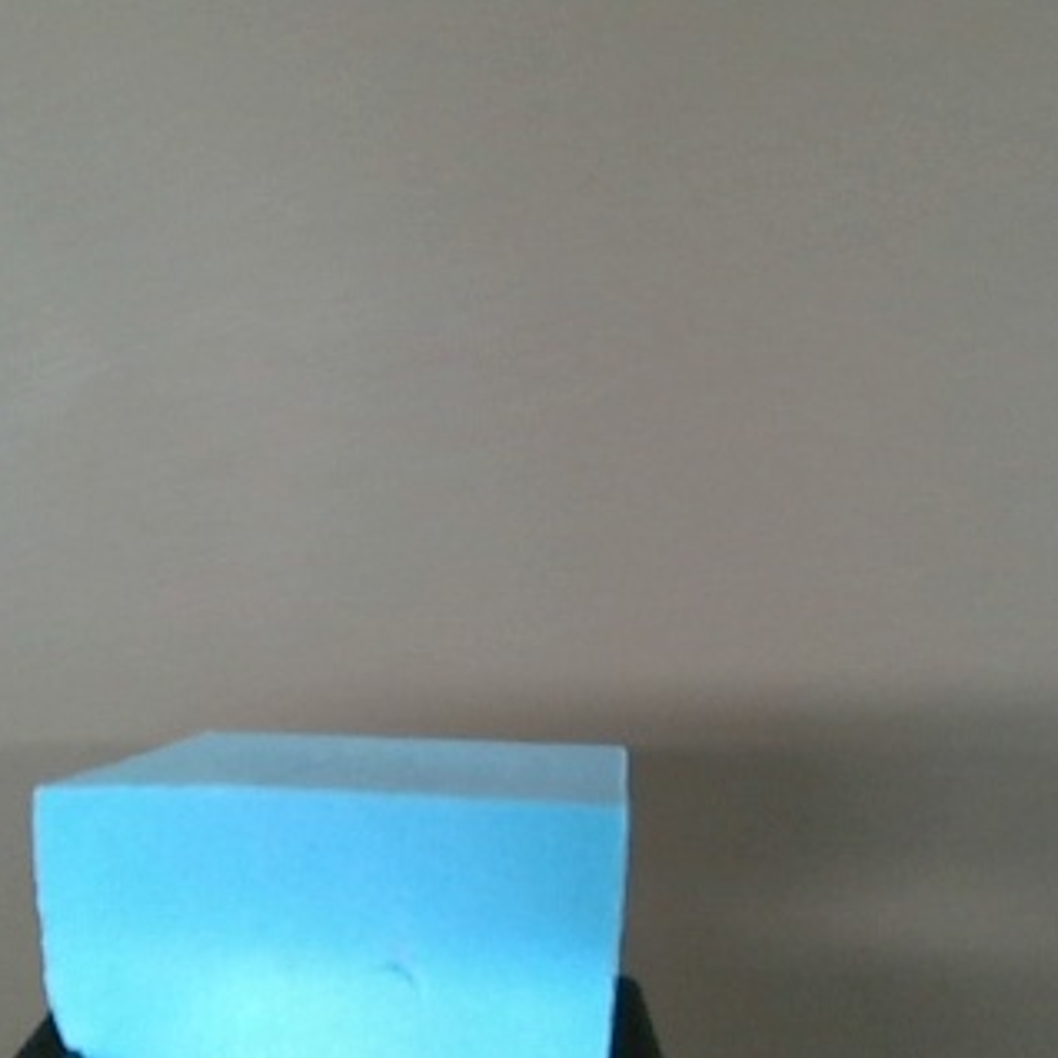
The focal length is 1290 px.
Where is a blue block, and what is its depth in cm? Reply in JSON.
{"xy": [331, 949], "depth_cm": 12.8}
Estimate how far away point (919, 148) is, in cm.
24.0
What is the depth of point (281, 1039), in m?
0.130
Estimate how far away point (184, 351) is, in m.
0.243
